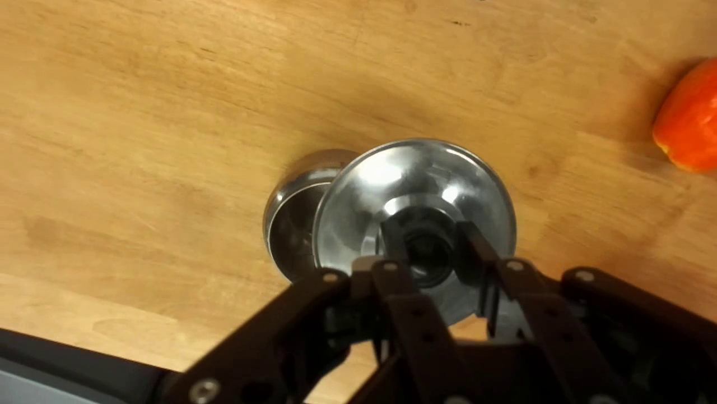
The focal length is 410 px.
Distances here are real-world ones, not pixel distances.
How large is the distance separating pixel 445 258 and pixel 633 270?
326mm

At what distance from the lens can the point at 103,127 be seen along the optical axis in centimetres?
35.0

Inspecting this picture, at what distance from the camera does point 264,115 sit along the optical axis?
34.4 cm

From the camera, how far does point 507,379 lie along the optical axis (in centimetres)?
8.5

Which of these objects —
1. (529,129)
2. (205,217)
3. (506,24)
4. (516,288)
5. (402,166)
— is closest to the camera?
(516,288)

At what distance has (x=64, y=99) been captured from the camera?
341 millimetres

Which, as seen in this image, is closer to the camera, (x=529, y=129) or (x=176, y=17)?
(x=176, y=17)

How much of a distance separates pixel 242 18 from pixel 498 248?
0.256 meters

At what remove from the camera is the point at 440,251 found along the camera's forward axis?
0.170m

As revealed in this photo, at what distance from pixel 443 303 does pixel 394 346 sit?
97 mm

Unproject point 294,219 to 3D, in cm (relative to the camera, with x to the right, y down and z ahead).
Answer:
(-4.8, 1.1, 29.8)

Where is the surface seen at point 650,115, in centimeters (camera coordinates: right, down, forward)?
(23.9, -7.3, 33.9)

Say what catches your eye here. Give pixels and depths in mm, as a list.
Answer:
- lid [431,174]: 181 mm

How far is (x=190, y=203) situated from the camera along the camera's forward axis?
14.85 inches

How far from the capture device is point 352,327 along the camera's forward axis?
0.388 feet

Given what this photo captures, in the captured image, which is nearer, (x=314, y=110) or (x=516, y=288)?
(x=516, y=288)

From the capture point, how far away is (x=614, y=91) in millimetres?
332

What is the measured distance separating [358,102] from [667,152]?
24.4 centimetres
